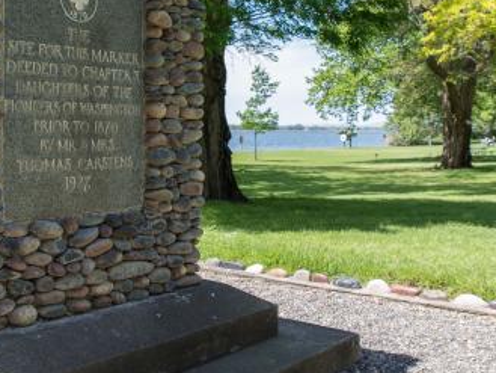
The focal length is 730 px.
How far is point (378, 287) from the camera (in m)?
7.238
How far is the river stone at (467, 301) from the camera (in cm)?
668.9
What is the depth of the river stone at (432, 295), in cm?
698.0
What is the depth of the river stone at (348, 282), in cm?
740.8
